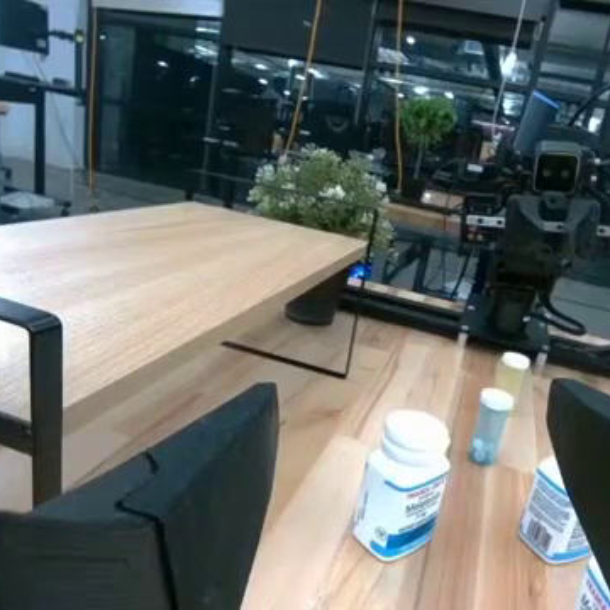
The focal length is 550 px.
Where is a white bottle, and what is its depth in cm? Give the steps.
Location: (409, 465)
Opposite edges: (387, 559), (420, 412)
Size in pixels = √((420 - 387)² + (559 - 412)²) = 151 px
Physical size ≈ 9.3 cm
Distance = focal length × physical size / size in pixels = 550 × 9.3 / 151 = 33.9 cm
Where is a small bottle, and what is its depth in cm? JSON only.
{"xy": [495, 404], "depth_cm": 44.6}
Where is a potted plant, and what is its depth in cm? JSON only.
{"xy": [317, 192], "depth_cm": 62.7}
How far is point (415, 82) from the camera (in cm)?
419.3
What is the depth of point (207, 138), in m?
4.059
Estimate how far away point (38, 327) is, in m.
0.157
